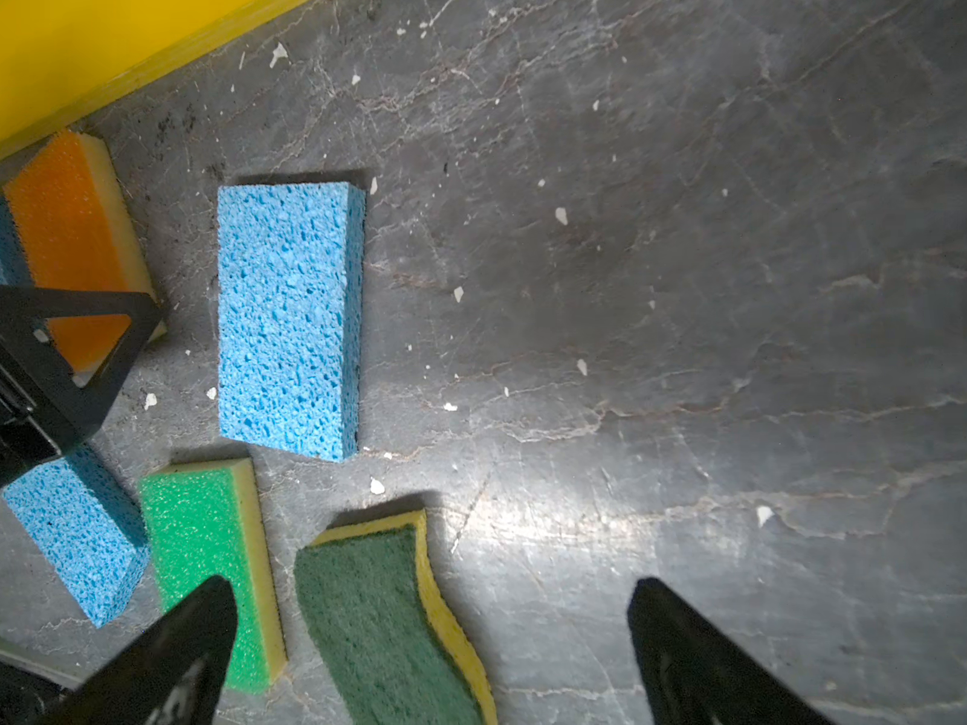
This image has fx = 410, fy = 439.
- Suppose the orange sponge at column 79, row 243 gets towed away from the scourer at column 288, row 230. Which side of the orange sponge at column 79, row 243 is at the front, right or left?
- Left.
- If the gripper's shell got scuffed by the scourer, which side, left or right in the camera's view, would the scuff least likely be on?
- Right.
